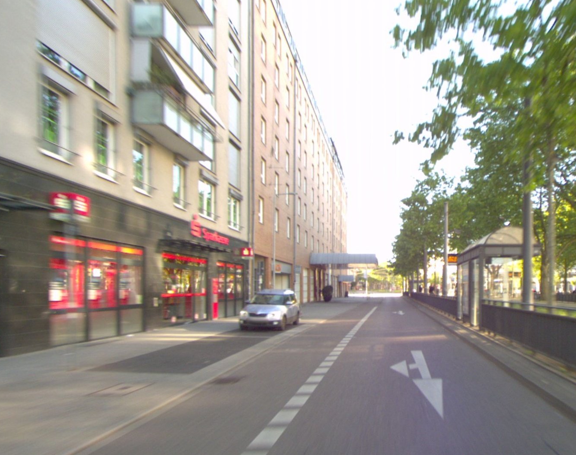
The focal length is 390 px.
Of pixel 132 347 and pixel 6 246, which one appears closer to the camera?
pixel 6 246

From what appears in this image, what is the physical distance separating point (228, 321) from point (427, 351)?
13.0m

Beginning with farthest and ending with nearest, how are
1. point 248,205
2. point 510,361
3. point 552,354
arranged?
point 248,205 > point 510,361 > point 552,354

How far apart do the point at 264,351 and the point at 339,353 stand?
214 centimetres

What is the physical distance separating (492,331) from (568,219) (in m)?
39.2

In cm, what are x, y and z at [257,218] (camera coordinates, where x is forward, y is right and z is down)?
(2674, -160, -47)

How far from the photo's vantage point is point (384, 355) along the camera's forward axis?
29.8ft

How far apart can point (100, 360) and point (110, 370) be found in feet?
4.29

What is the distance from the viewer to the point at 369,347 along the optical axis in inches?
416

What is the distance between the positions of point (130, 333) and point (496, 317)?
11621mm

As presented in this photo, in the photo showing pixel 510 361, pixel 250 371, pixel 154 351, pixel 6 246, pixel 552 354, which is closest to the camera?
pixel 552 354

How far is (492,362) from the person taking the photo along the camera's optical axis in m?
6.64

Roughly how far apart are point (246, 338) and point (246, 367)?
15.9ft

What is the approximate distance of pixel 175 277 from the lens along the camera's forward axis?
17.1m

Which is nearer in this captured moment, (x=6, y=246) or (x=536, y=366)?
(x=536, y=366)

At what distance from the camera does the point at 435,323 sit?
619 inches

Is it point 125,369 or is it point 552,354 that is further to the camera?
point 125,369

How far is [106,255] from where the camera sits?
47.9 feet

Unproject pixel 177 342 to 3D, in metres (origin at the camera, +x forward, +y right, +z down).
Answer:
(12.87, -3.21, 3.58)

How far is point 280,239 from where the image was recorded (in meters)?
32.1

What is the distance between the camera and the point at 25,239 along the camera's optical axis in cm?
1089

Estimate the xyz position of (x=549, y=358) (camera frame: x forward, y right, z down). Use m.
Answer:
(5.37, 4.26, 2.08)

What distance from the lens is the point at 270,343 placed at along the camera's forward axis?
1239 centimetres
